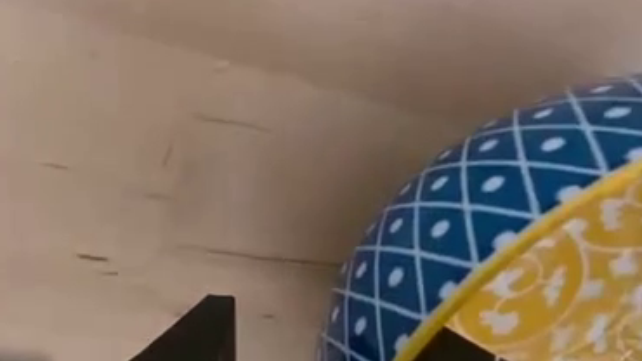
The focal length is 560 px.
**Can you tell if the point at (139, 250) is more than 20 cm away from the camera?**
No

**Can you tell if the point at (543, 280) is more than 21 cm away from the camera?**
No

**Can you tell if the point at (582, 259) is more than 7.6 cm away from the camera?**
Yes

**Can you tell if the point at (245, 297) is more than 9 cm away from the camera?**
Yes

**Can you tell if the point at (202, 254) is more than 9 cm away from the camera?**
Yes

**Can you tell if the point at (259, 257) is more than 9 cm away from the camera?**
Yes

